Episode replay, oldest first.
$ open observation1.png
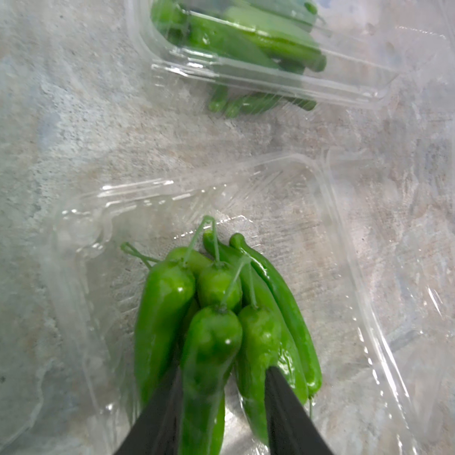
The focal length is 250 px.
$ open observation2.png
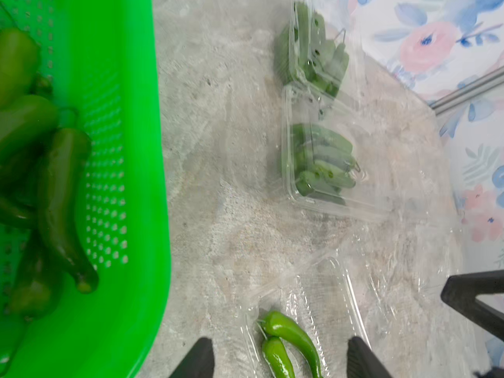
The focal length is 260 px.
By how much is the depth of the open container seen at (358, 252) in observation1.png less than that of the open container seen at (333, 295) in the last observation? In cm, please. 11.8 cm.
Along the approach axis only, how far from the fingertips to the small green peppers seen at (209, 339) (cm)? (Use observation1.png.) 1.0 cm.
